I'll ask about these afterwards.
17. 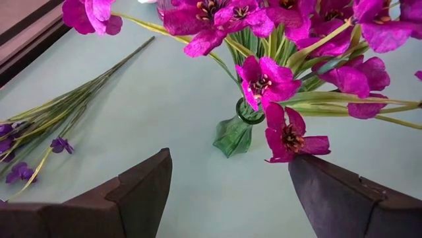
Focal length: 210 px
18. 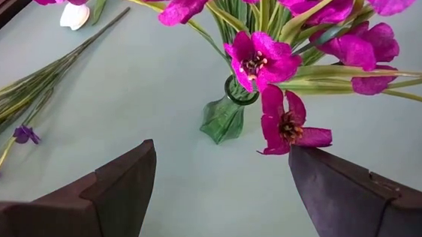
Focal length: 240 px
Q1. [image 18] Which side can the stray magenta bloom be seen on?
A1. right

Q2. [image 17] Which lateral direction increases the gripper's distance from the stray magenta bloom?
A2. left

